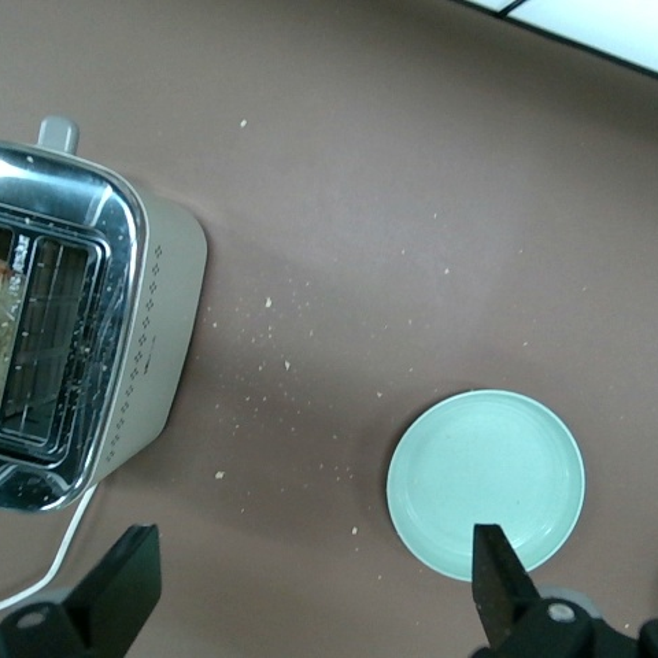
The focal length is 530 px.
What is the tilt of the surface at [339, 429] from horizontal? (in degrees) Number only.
0

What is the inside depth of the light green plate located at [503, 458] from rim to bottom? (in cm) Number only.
1.2

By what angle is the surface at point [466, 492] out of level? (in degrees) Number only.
1

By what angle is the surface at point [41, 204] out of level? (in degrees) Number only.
3

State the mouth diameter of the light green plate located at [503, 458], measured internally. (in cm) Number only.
18.7

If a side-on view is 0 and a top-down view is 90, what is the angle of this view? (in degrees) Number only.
86

